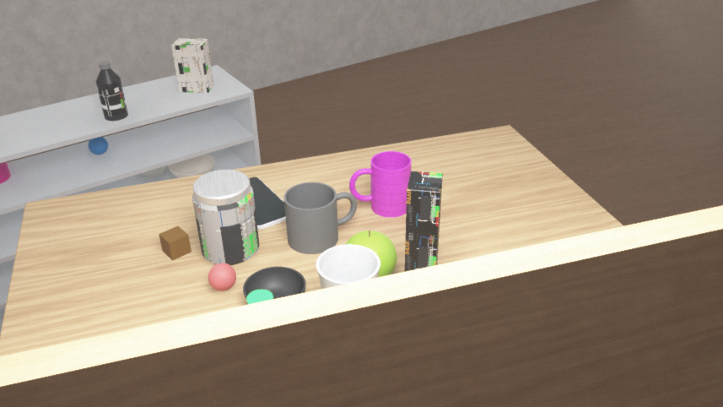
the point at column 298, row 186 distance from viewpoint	106.7 centimeters
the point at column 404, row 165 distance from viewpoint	113.9 centimeters
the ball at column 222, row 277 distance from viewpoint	95.5 centimeters
